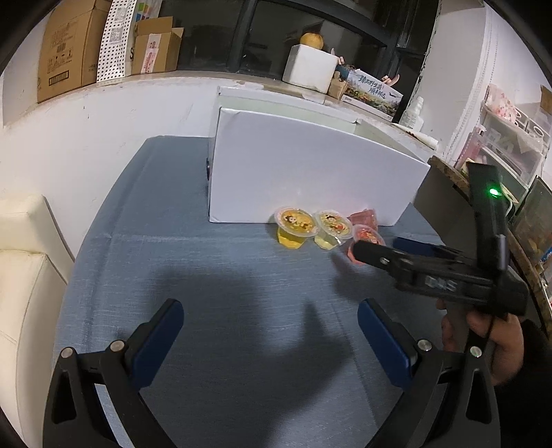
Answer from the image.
[request] Say the depth of the point at (316,390).
Options: 0.020 metres | 0.122 metres | 0.037 metres | 0.067 metres
[reply] 0.122 metres
[request] Say the depth of the point at (437,193).
Options: 0.670 metres | 0.350 metres
[reply] 0.670 metres
[request] Say the depth of the point at (390,165).
Options: 0.834 metres | 0.526 metres | 0.332 metres | 0.209 metres
[reply] 0.209 metres
[request] Say the depth of the point at (359,159).
Options: 0.195 metres | 0.359 metres
[reply] 0.195 metres
[request] Say the depth of the point at (193,151).
Options: 2.500 metres | 0.330 metres | 1.274 metres | 0.649 metres
[reply] 0.330 metres
[request] Say the depth of the point at (170,265).
Options: 0.310 metres | 0.168 metres
[reply] 0.168 metres
[request] Estimate how far from the lens the point at (263,315) is.
Options: 0.094 metres | 0.056 metres | 0.033 metres | 0.159 metres
[reply] 0.159 metres
